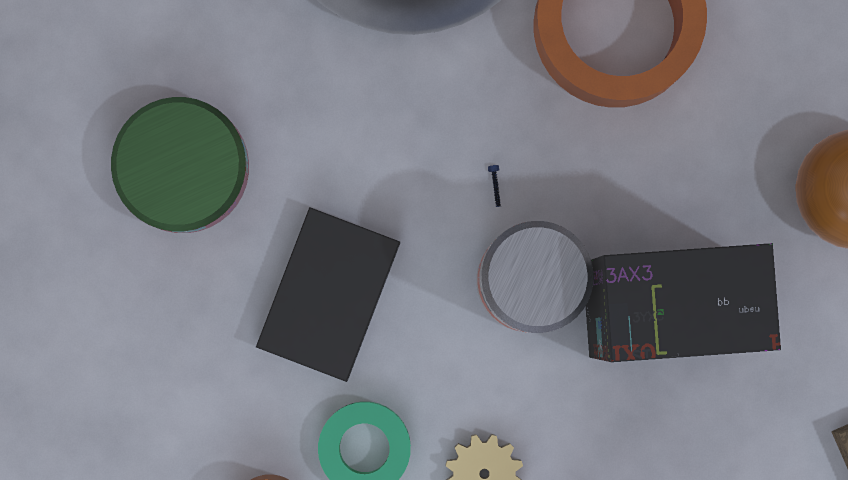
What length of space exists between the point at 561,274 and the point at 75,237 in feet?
1.079

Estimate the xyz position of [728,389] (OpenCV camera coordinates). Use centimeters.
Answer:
(19.5, 9.6, 137.0)

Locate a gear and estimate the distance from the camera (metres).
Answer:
(484, 459), 1.351 metres

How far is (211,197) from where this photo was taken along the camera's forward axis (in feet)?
4.393

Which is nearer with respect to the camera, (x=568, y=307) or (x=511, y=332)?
(x=568, y=307)

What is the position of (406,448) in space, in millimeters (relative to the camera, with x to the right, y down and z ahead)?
(-11, 132, 1349)

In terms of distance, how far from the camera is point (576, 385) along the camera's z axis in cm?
137.0

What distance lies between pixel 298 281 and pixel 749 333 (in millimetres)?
299

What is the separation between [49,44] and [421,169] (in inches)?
9.96

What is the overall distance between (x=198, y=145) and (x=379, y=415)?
0.205m

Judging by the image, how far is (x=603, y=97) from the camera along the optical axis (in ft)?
4.359

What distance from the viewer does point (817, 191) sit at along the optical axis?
131.7 centimetres

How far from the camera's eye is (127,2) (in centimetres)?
137.9

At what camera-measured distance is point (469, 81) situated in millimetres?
1377

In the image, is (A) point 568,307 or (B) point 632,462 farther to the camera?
(B) point 632,462

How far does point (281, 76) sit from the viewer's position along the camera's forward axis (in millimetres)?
1377

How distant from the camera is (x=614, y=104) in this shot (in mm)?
1357
